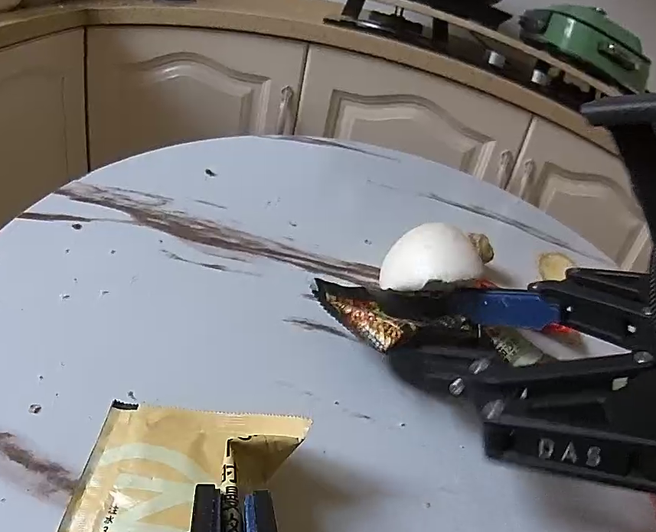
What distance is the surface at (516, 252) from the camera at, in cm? 38.9 centimetres
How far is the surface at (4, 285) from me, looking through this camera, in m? 0.221 metres
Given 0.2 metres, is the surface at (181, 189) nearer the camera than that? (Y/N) N
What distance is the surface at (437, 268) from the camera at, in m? 0.246 metres
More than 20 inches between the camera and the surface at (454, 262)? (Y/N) N
